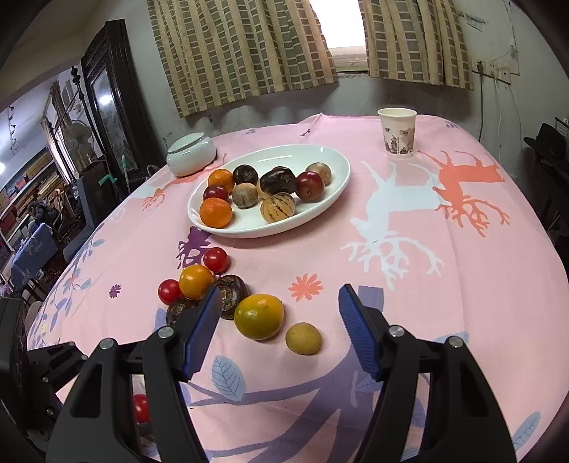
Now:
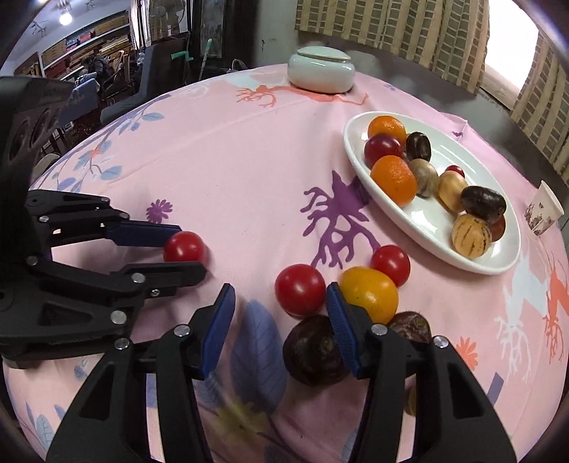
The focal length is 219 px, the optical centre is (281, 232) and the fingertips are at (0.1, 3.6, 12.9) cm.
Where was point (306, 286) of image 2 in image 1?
[169, 288]
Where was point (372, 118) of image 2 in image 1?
[209, 177]
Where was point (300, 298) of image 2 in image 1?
[167, 295]
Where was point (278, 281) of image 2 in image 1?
[159, 292]
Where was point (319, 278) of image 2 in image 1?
[176, 283]
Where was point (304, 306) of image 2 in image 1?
[169, 297]
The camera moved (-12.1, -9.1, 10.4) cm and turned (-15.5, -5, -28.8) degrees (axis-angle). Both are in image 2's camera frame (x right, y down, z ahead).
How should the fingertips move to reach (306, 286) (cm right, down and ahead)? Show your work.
Same point in image 1: (169, 288)
Lens distortion: too large to triangulate
Estimated depth ≈ 11.9 cm
Right of the camera = (x - centre x) * depth / focal length = (306 - 281) * 11.9 / 219 = 1.4 cm
Down from the camera = (y - centre y) * depth / focal length = (286 - 232) * 11.9 / 219 = 2.9 cm
From the fingertips = (right, down, depth) - fingertips = (1.4, 2.9, 11.9) - (0.1, 3.6, 12.9) = (1.3, -0.7, -1.0) cm
Is that point where the fingertips would close? yes
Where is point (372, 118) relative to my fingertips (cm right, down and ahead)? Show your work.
Same point in image 1: (209, 177)
Lens distortion: too large to triangulate
Estimated depth ≈ 24.3 cm
Right of the camera ≈ 11.9 cm
Down from the camera ≈ -15.0 cm
From the fingertips = (right, down, depth) - fingertips = (11.9, -15.0, 24.3) - (0.1, 3.6, 12.9) = (11.8, -18.6, 11.4) cm
Is that point where the fingertips would close? no
